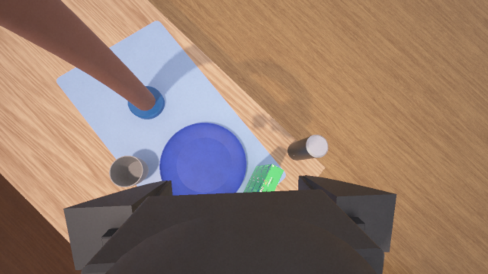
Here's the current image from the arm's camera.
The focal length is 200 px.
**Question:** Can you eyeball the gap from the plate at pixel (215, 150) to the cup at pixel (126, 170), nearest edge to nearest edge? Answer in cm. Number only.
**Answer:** 2.6

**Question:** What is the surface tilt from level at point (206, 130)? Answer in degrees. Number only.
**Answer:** 23

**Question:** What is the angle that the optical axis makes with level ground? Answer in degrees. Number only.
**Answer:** 78

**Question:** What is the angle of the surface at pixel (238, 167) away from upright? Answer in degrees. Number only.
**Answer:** 68

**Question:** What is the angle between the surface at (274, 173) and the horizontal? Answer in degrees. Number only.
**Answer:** 0

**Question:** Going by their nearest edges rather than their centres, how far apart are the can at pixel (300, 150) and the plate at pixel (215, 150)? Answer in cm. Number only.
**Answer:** 12.4

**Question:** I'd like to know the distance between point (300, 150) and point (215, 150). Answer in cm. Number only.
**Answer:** 22.6

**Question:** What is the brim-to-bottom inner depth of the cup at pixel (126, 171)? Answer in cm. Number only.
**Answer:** 6.3

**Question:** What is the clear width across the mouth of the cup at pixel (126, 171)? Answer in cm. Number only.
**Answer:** 6.8

